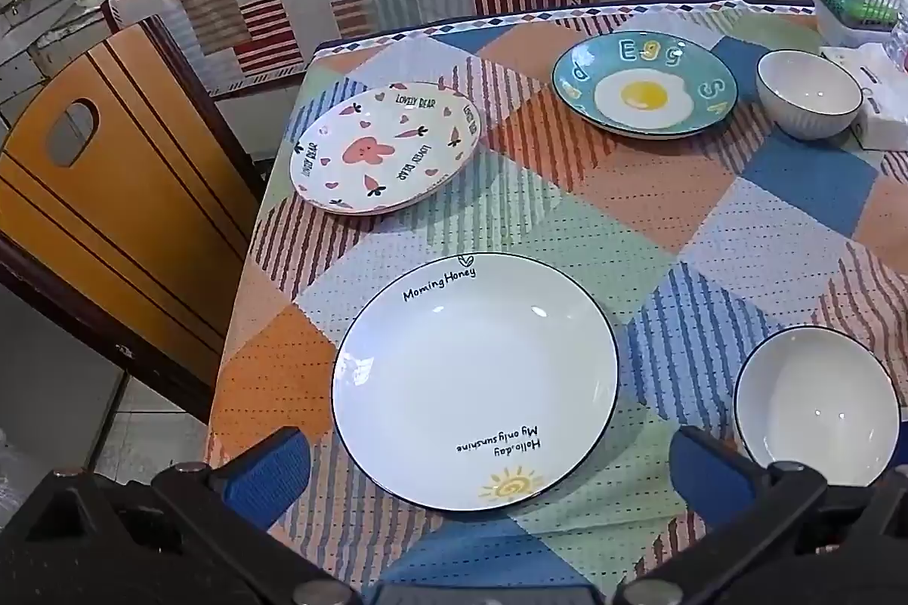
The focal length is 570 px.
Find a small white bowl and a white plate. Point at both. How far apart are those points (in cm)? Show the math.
Small white bowl: pixel (814, 401), depth ≈ 34.2 cm
White plate: pixel (478, 374), depth ≈ 40.8 cm
Gap across the image ≈ 23.6 cm
Depth gap = 40.8 - 34.2 = 6.6 cm
Total distance = sqrt(gap across the image^2 + depth gap^2) = sqrt(23.6^2 + 6.6^2) = 24.5 cm
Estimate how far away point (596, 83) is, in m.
0.583
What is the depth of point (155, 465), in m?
1.237
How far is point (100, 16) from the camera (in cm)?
122.3
